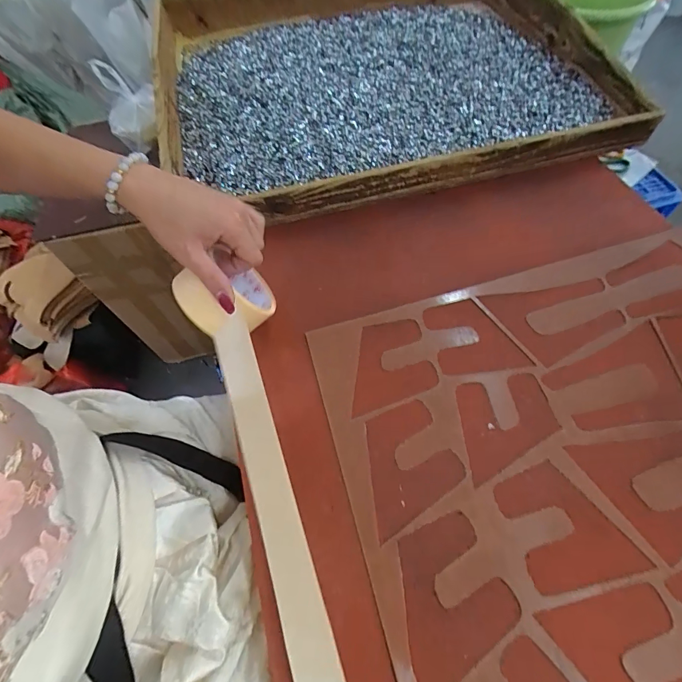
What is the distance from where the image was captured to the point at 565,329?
40.8 cm

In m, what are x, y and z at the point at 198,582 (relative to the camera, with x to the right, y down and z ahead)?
(-0.124, 0.211, 0.354)

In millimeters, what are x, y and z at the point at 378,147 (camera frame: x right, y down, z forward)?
(58, -291, 548)

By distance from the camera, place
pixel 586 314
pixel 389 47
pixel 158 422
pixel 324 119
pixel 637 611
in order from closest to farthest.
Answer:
1. pixel 637 611
2. pixel 586 314
3. pixel 158 422
4. pixel 324 119
5. pixel 389 47

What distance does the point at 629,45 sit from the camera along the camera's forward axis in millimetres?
1270

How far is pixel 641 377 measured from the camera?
37.3 centimetres

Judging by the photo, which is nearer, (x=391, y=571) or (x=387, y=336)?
(x=391, y=571)

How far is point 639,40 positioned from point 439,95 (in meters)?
1.391

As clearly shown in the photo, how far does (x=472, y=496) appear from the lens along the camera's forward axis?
13.39 inches

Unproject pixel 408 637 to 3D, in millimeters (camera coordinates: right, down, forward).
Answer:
(53, 224, 297)

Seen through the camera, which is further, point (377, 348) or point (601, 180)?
point (601, 180)

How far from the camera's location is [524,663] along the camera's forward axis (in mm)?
282

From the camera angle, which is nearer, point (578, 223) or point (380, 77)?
point (578, 223)

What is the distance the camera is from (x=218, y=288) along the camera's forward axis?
343 millimetres

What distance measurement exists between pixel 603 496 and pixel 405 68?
723 millimetres

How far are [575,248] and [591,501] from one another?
1.142ft

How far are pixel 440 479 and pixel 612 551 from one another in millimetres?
146

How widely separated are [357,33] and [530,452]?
83.1 centimetres

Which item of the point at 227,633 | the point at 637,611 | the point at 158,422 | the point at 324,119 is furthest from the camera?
the point at 324,119

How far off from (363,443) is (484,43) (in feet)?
2.653

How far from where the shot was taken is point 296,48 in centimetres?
71.4

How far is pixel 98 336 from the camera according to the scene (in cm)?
106.2

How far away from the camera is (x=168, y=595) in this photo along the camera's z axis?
1.168 feet
